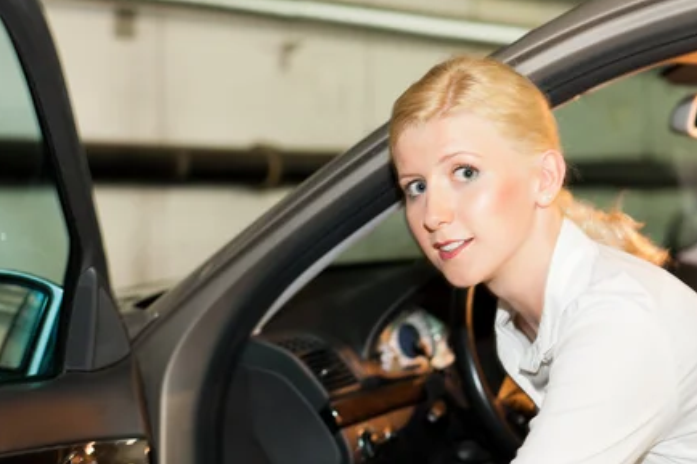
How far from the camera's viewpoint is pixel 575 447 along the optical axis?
1143 mm

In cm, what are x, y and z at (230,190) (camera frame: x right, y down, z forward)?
(-55, -19, 467)

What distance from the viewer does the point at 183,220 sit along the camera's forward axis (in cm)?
456

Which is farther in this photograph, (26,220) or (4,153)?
(4,153)

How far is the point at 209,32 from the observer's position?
4573 mm

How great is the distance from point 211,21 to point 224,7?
0.22m

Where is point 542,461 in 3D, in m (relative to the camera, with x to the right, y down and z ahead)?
(0.21, 0.26, 1.14)

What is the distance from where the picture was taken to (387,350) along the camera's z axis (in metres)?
2.24

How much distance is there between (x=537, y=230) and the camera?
1.32m

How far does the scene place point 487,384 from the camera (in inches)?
84.5

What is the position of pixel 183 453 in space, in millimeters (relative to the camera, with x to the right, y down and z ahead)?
(-269, 362, 1649)

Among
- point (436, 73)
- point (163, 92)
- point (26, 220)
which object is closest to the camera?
point (436, 73)

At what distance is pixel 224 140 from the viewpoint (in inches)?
183

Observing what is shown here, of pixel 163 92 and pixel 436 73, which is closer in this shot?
pixel 436 73

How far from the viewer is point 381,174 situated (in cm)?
154

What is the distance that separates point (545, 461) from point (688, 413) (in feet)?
0.84

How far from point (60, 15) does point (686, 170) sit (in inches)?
99.1

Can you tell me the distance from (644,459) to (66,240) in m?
0.86

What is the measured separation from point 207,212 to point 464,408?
257 cm

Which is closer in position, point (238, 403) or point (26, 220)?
point (26, 220)

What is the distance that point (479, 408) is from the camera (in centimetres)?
214

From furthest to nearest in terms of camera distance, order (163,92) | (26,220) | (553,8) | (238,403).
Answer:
(553,8)
(163,92)
(238,403)
(26,220)

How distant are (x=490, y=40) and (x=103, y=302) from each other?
406cm
